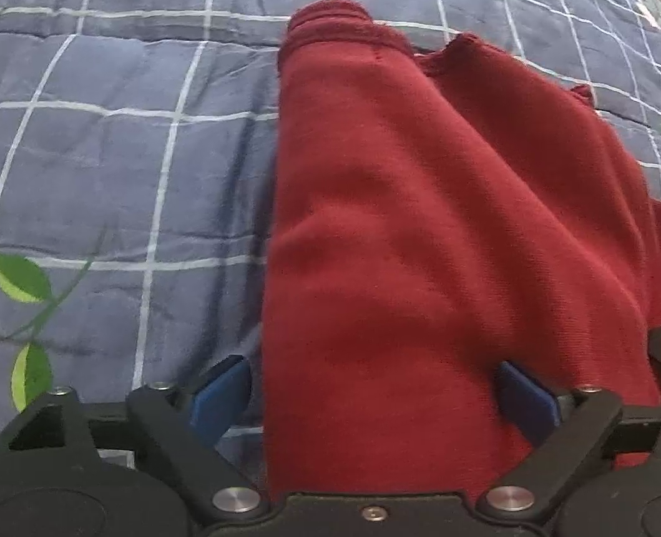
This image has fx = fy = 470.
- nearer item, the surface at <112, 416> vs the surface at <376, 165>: the surface at <112, 416>
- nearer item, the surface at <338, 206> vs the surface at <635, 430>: the surface at <635, 430>
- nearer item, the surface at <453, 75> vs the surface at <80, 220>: the surface at <80, 220>
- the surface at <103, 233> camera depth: 0.16 m
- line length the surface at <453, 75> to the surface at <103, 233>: 0.15 m
